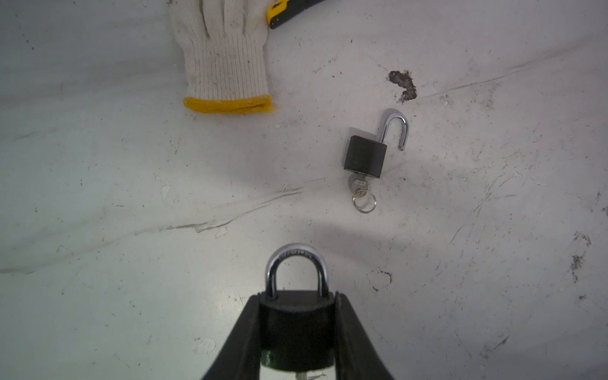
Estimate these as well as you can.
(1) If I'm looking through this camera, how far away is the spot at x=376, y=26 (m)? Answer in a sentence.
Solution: Along the camera's viewing axis, the spot at x=376, y=26 is 0.191 m out.
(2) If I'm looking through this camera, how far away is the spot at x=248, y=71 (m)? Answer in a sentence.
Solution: Along the camera's viewing axis, the spot at x=248, y=71 is 0.172 m out.
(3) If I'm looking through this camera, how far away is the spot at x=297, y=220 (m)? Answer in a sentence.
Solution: Along the camera's viewing axis, the spot at x=297, y=220 is 0.190 m out.
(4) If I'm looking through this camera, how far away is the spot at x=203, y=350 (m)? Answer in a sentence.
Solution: Along the camera's viewing axis, the spot at x=203, y=350 is 0.185 m out.
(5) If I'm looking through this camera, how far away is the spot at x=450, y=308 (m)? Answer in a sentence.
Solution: Along the camera's viewing axis, the spot at x=450, y=308 is 0.208 m out.
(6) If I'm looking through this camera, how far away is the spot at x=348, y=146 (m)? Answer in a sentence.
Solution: Along the camera's viewing axis, the spot at x=348, y=146 is 0.192 m out.
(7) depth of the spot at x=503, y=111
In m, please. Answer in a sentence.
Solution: The distance between the lens and the spot at x=503, y=111 is 0.207 m.
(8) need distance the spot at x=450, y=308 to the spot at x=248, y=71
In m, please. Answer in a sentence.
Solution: The Euclidean distance from the spot at x=450, y=308 to the spot at x=248, y=71 measures 0.275 m.
